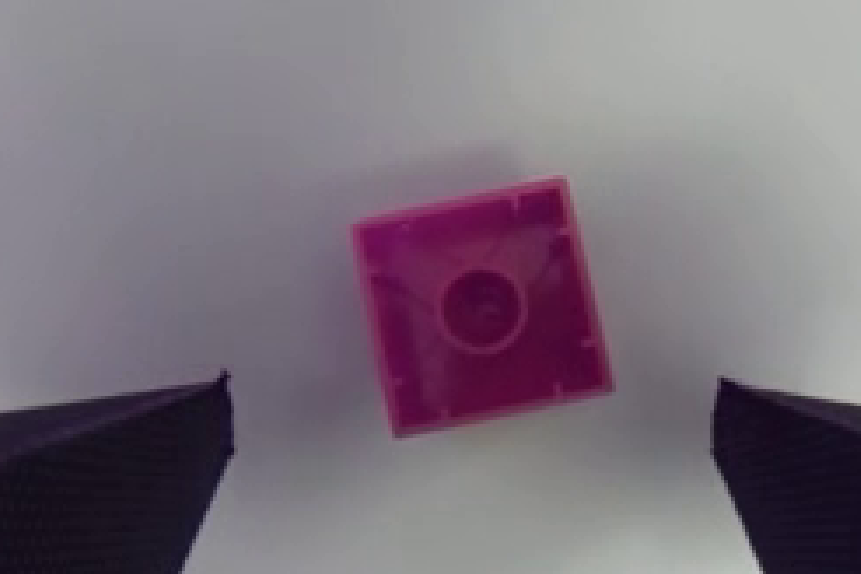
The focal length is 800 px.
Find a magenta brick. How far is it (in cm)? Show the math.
Location: (470, 260)
Edge pixels: (372, 330), (588, 284)
Size in the image = sqrt((588 - 372)^2 + (330 - 284)^2) = 221 px
True size: about 3.1 cm
Distance from the camera = focal length * true size / size in the image = 800 * 3.1 / 221 = 11.2 cm
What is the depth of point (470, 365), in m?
0.112
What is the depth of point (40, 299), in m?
0.137
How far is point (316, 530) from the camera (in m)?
0.128
